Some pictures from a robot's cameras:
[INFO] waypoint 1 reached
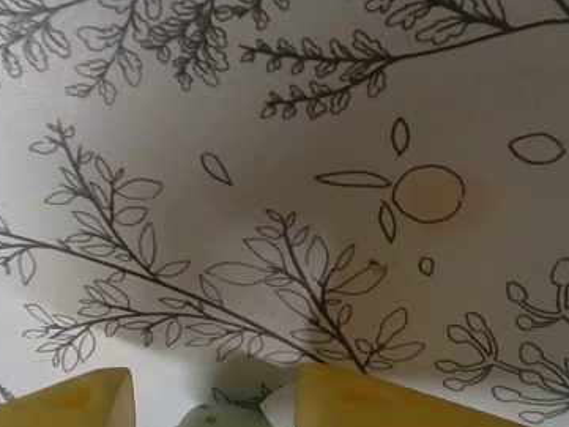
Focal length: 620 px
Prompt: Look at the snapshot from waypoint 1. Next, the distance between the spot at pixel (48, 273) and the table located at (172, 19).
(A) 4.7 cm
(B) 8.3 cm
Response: (A)

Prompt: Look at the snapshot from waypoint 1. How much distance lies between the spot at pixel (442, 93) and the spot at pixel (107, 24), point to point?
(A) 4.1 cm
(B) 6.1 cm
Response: (A)

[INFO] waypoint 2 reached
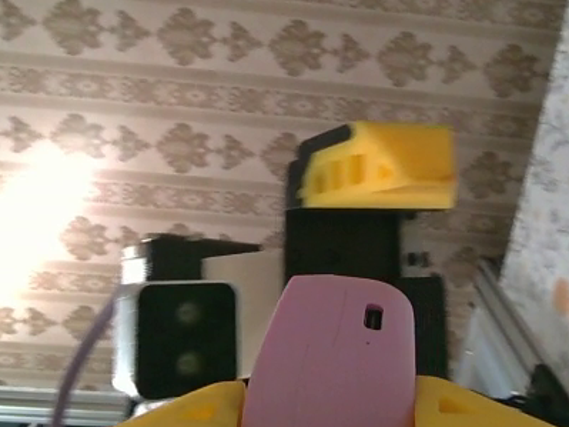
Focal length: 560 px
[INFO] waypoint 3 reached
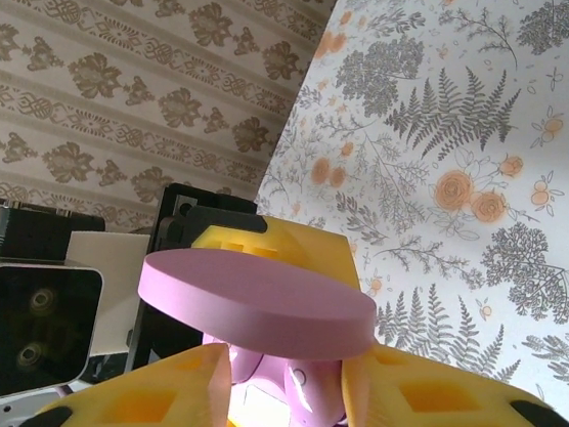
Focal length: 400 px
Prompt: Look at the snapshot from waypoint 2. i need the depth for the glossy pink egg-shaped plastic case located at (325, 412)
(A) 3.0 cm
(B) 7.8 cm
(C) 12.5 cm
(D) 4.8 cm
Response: (B)

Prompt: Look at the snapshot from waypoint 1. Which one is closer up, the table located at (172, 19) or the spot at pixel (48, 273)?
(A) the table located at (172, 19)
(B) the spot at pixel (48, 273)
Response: (A)

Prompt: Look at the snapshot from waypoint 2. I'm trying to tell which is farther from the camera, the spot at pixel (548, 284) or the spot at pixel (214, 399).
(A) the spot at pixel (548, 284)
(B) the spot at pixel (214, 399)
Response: (A)

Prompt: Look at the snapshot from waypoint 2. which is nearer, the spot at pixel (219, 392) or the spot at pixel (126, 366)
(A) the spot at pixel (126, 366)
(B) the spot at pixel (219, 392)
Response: (B)

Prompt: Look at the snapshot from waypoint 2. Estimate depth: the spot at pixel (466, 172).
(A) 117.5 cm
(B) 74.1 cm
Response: (B)

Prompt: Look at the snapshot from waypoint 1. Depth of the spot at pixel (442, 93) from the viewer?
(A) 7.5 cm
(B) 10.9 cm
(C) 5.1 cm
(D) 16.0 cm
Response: (A)

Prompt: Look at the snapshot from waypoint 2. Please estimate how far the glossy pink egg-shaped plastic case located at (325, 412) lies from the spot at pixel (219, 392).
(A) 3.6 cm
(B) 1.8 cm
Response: (B)

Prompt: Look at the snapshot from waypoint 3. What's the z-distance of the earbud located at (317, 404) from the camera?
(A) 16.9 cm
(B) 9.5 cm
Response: (B)

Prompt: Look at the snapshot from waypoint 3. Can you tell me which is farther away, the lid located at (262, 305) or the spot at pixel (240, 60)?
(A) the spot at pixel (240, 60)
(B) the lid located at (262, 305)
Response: (A)

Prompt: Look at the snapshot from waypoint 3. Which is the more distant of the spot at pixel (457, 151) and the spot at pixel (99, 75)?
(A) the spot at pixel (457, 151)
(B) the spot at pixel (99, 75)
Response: (B)

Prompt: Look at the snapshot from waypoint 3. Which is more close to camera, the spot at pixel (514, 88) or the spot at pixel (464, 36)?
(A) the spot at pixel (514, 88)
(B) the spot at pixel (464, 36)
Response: (A)

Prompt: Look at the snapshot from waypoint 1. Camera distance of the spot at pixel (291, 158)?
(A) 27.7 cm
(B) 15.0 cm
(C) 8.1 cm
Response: (C)

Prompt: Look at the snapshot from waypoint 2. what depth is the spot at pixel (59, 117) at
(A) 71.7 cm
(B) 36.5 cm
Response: (A)

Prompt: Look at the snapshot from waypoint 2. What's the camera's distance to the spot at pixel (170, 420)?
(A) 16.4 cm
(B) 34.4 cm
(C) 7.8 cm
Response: (C)

